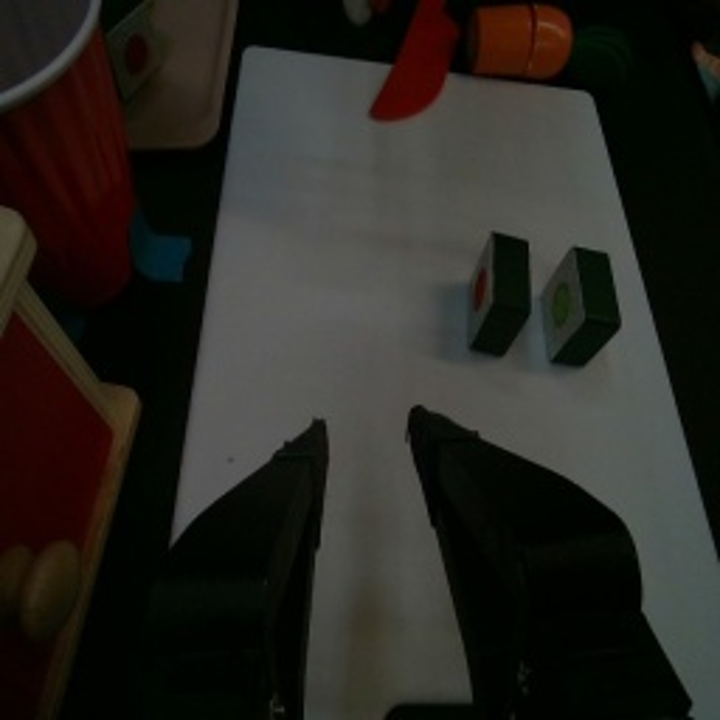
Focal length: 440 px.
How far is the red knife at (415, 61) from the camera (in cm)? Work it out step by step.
Physical size ≈ 3.9 cm
Endpoints: (398, 54), (446, 76)
Apparent size = √((446 - 398)² + (76 - 54)²) = 53 px
Distance = focal length × physical size / apparent size = 440 × 3.9 / 53 = 32.4 cm
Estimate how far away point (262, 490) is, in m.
0.10
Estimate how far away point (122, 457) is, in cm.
20.5
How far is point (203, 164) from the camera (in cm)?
28.2
